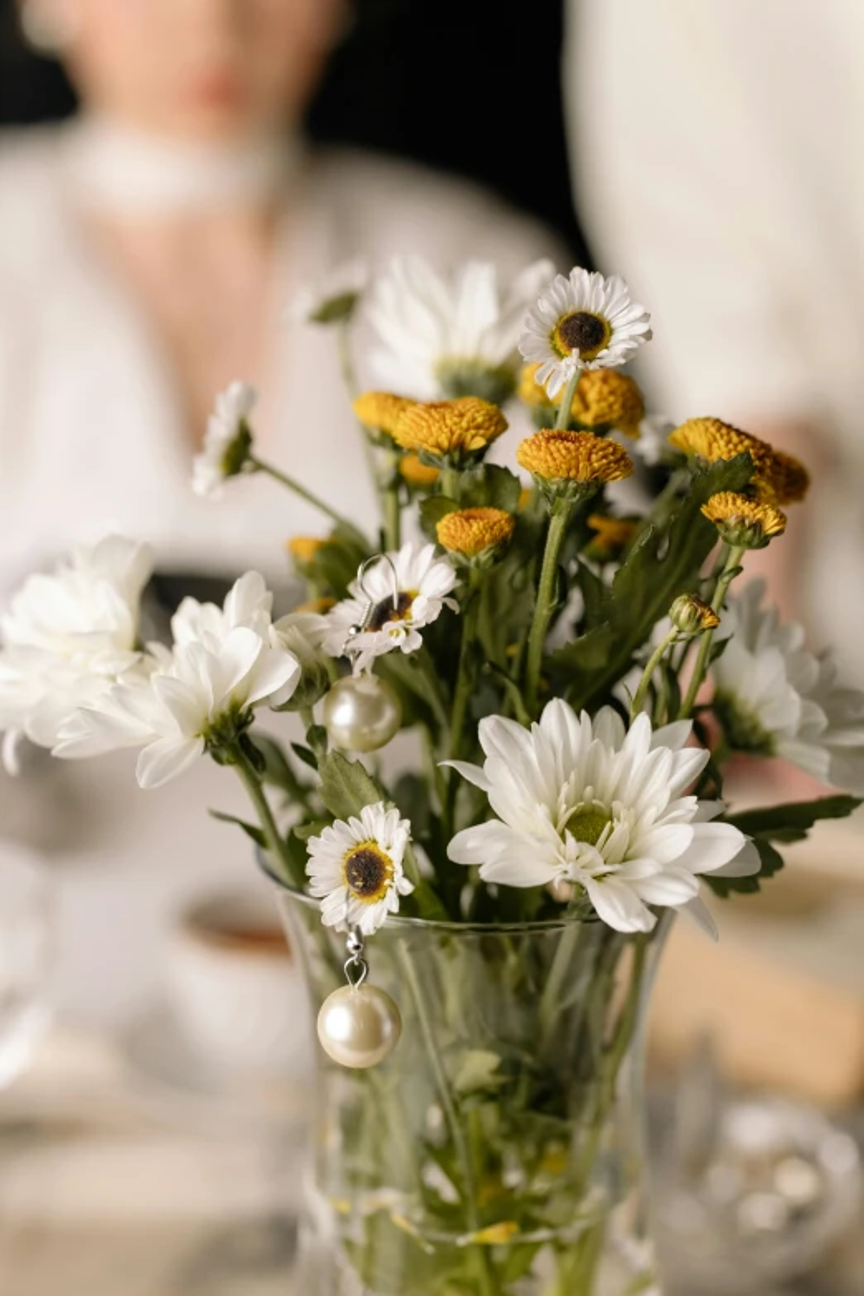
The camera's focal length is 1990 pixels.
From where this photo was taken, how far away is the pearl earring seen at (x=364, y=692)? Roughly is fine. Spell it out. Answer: Thirty-four centimetres
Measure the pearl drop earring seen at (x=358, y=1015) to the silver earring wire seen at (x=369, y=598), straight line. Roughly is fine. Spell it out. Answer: Seven centimetres
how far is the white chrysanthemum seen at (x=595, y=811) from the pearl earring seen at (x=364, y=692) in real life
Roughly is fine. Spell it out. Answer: Five centimetres
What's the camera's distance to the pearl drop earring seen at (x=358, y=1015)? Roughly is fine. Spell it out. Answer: Thirty-four centimetres
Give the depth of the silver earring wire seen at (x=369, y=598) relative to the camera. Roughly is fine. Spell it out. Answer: Thirty-three centimetres
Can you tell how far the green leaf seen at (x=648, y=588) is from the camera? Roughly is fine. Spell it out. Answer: Thirty-four centimetres
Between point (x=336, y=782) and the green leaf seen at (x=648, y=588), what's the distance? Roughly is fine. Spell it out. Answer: Six centimetres
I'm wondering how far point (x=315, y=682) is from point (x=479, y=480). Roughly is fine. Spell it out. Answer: Five centimetres
